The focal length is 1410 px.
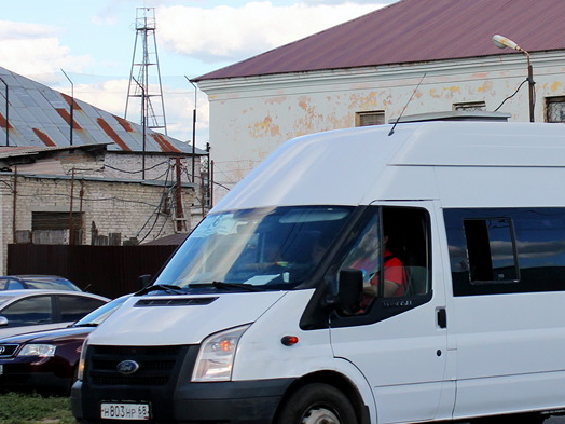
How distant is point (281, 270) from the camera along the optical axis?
1035 cm

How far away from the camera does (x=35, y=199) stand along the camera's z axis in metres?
35.9

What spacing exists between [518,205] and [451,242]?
0.84 meters

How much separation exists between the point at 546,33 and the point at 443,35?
3821 mm

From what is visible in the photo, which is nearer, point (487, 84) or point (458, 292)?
point (458, 292)

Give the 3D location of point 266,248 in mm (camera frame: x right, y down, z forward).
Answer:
(-114, 273, 10582)

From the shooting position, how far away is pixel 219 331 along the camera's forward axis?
9.87 meters

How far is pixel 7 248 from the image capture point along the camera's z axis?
3497 cm

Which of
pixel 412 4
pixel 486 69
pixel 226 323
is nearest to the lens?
pixel 226 323

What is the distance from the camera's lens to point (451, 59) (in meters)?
36.7

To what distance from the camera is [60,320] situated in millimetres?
19147

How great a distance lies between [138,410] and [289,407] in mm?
1069

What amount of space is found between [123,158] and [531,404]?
4343cm

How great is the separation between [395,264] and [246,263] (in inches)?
44.2

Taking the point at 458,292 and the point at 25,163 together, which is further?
the point at 25,163

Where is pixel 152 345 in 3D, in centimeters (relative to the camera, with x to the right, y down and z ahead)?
(-91, 94, 1005)

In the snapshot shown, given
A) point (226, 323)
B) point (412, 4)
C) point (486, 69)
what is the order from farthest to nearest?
point (412, 4)
point (486, 69)
point (226, 323)

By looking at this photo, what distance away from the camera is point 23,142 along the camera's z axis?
53839 millimetres

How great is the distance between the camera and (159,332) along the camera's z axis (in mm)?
10065

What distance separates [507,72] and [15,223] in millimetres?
12885

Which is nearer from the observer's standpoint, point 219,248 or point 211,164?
point 219,248

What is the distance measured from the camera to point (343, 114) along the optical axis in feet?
129

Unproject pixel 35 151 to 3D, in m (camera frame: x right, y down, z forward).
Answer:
(-6.59, -1.63, 38.20)
